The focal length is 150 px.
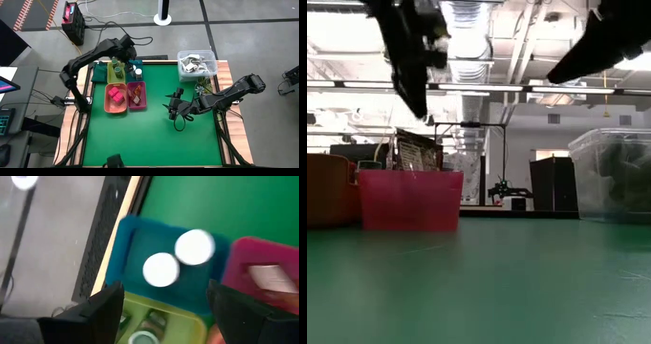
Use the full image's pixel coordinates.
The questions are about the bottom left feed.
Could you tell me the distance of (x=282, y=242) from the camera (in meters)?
0.26

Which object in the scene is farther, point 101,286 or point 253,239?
point 101,286

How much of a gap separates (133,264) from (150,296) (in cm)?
8.7

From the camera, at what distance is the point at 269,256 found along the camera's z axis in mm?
252

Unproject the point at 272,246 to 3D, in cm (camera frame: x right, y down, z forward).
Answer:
(17.6, -2.1, 21.7)

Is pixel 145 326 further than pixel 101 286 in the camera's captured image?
No

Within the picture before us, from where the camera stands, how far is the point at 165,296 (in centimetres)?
25.9

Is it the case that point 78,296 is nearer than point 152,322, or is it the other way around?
point 152,322

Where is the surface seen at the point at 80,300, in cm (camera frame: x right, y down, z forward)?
(-15.5, 8.6, 32.9)

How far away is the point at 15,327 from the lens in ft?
0.12

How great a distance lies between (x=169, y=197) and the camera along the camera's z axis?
29.7 centimetres

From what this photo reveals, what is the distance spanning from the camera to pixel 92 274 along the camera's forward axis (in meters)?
0.32

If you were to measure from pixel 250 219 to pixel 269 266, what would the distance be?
0.366ft

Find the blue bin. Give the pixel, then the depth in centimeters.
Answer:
[131, 242], 30.4 centimeters

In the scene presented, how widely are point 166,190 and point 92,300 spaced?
283mm

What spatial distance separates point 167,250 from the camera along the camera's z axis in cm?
29.6

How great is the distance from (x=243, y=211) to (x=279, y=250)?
0.09 meters

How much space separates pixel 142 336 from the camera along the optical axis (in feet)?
0.65
